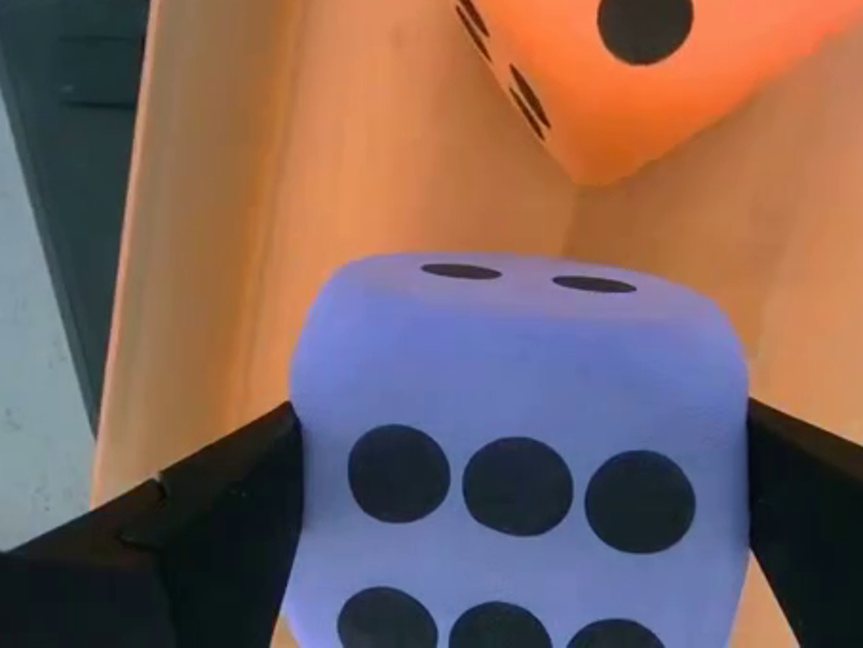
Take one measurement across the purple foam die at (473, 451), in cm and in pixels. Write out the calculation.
Physical size ~ 6.5 cm
Edges: (305, 451), (746, 451)
Size in pixels = 746 - 305 = 441 px
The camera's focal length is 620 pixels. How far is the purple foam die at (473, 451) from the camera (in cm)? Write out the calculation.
Depth = focal length * physical size / size in pixels = 620 * 6.5 / 441 = 9.1 cm
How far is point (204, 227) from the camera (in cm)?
16.8
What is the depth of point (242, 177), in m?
0.183
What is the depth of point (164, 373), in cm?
16.3
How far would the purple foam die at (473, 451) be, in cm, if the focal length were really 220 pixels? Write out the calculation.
Depth = focal length * physical size / size in pixels = 220 * 6.5 / 441 = 3.2 cm
